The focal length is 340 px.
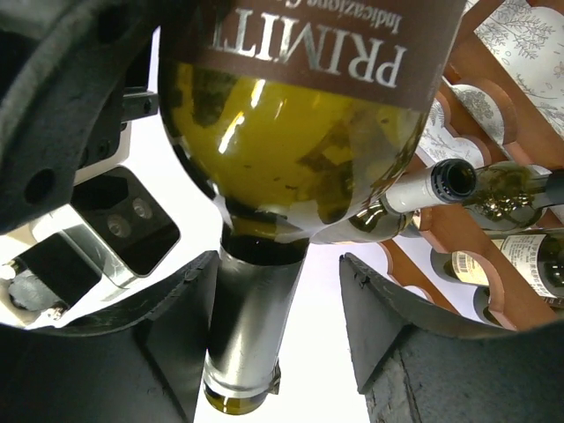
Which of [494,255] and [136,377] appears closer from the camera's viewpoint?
[136,377]

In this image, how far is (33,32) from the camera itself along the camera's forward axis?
48mm

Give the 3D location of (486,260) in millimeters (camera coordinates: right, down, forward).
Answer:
(170, 38, 285)

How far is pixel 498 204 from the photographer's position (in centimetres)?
33.6

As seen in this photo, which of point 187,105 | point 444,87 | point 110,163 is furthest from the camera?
point 444,87

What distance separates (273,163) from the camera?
76mm

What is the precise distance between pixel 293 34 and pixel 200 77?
0.069 feet

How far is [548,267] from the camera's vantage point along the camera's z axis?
1.132 feet

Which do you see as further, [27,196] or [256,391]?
[256,391]

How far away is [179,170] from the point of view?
0.65 meters

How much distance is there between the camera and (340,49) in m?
0.07

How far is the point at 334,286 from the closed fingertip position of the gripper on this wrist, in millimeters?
513

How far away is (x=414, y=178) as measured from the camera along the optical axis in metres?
0.24

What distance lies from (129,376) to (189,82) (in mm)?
60

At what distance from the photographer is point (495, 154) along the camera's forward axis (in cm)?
51.7

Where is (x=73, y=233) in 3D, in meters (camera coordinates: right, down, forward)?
(-0.073, 0.007, 0.119)

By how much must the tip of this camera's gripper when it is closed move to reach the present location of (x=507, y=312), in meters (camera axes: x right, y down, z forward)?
(0.190, 0.063, 0.136)

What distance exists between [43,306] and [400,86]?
125mm

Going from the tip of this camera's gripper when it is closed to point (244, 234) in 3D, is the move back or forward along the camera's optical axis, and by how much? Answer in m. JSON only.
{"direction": "back", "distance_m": 0.045}

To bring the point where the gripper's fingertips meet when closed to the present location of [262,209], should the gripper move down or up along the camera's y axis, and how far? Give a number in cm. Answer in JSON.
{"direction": "up", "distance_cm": 2.1}

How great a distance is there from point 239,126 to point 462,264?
1.504 ft

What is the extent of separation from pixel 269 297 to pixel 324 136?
2.47 inches

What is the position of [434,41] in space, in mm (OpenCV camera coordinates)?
(32, -37, 72)

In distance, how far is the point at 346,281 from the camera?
138 mm

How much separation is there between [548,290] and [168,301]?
40.5cm

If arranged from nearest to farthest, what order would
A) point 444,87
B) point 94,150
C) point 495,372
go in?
point 495,372 < point 94,150 < point 444,87

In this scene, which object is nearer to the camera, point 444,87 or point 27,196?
point 27,196
